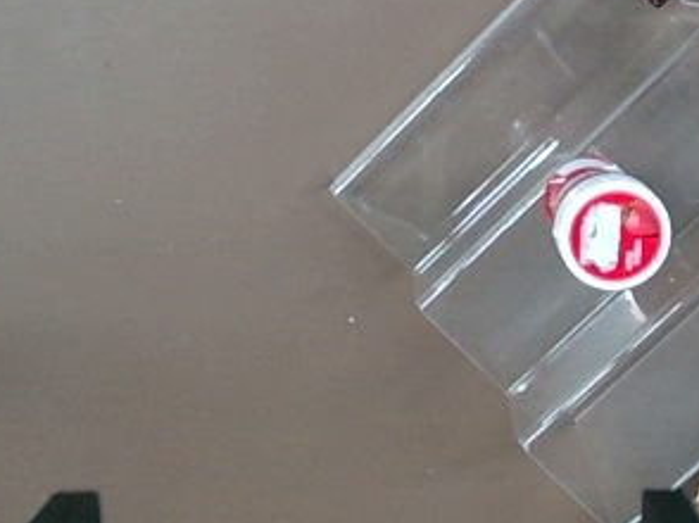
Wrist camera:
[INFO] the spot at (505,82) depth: 23 inches
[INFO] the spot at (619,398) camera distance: 21 inches
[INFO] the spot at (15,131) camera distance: 24 inches
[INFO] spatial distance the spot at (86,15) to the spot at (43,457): 12 inches
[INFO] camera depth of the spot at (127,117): 24 inches
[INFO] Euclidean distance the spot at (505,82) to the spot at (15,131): 12 inches
